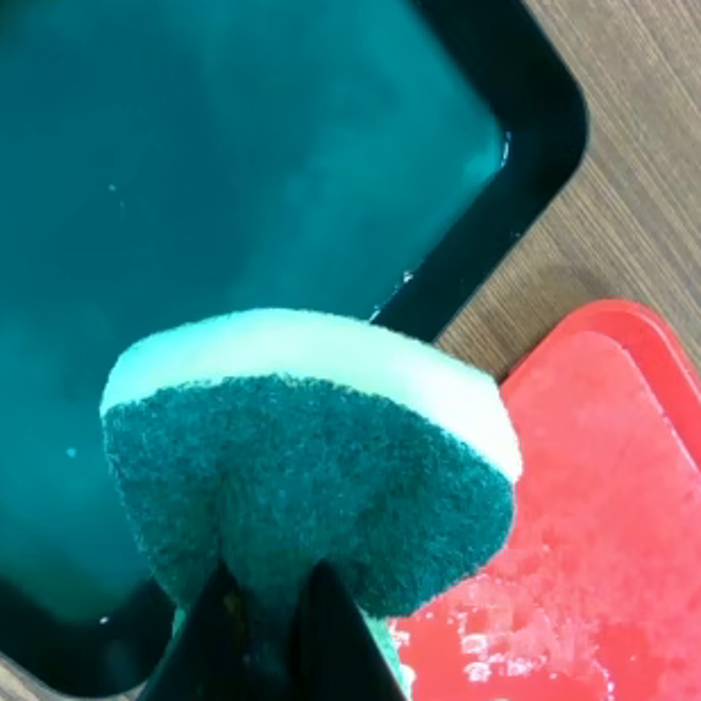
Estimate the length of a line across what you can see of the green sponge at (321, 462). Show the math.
Actual size ≈ 4.4 cm
Endpoints: (130, 518), (502, 410)
Apparent size = √((502 - 130)² + (518 - 410)²) = 387 px
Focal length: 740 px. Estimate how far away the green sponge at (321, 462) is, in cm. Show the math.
Depth = focal length × actual size / apparent size = 740 × 4.4 / 387 = 8.4 cm
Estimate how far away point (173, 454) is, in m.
0.078
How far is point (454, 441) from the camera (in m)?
0.077
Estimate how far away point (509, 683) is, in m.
0.322
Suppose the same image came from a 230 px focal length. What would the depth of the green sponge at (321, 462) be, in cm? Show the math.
Depth = focal length × actual size / apparent size = 230 × 4.4 / 387 = 2.6 cm
